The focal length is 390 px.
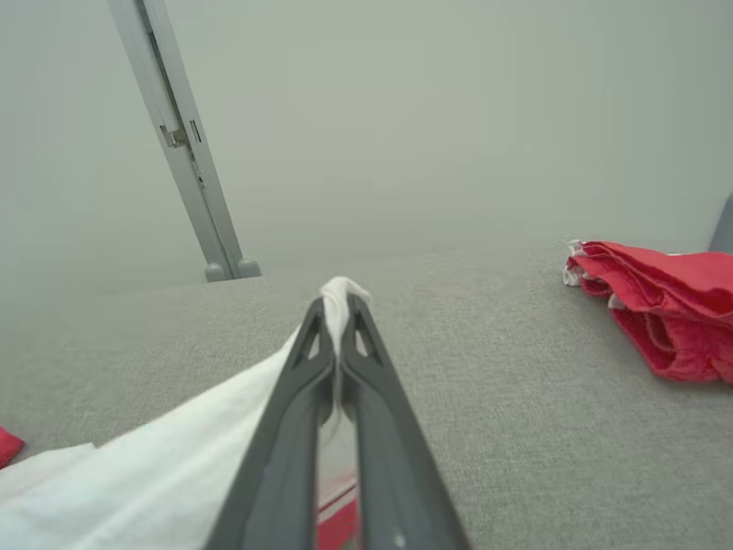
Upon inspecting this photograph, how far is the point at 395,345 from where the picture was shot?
29.5 cm

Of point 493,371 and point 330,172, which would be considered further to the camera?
point 330,172

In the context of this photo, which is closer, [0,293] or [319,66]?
[319,66]

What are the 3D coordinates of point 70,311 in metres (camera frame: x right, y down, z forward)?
(-0.328, 0.040, 0.397)

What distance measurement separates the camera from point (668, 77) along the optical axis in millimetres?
654

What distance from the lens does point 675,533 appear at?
181 millimetres

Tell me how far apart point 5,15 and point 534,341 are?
821mm

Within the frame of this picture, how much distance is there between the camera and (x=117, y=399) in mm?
267

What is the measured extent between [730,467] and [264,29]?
0.67 metres

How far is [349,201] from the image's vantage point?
708 mm

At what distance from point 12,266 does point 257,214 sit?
525 millimetres

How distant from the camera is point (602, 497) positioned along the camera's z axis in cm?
19.6

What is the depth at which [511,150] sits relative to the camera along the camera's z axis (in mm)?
689

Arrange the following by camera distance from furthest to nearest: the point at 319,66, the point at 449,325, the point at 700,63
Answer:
the point at 700,63
the point at 319,66
the point at 449,325

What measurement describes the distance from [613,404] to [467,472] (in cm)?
10.0

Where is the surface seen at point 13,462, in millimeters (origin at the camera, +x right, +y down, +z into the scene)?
(-231, 124, 225)

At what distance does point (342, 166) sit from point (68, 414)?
0.54 metres

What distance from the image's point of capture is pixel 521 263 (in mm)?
388

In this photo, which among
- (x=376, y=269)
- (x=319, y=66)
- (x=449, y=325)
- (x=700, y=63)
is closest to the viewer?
(x=449, y=325)

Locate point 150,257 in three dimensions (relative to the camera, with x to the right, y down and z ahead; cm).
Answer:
(-42.4, -3.4, 72.8)

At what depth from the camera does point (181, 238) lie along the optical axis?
715 mm

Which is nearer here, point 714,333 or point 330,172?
point 714,333
